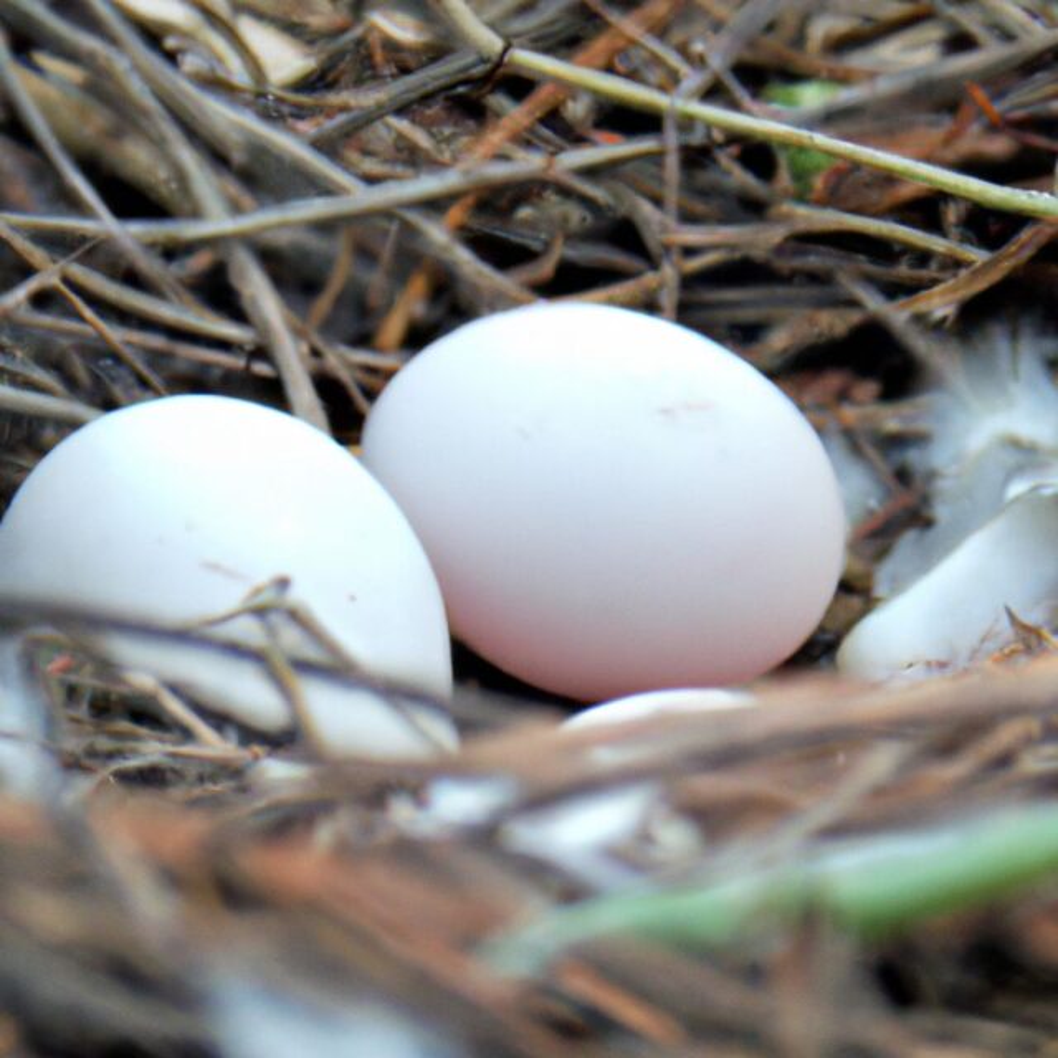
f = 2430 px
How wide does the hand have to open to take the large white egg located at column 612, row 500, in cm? Side to side, the width of the large white egg located at column 612, row 500 is about 3.1 cm.
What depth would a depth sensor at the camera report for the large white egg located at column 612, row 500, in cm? From where the picture was taken, the large white egg located at column 612, row 500 is about 19.6 cm away.
